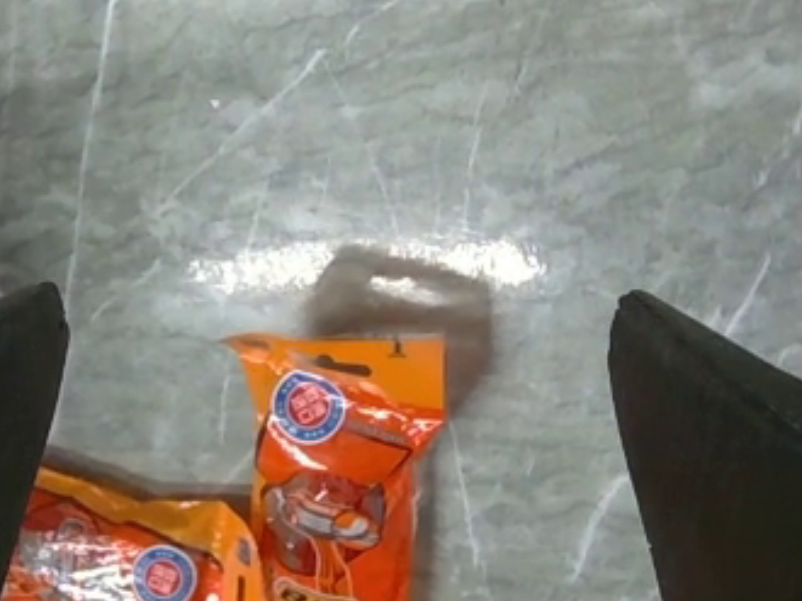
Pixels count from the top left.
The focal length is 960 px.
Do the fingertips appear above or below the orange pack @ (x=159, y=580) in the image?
above
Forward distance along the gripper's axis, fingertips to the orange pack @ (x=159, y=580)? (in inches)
1.5
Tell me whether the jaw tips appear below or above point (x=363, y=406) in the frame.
above
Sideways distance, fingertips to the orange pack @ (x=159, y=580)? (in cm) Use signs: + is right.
-7.3
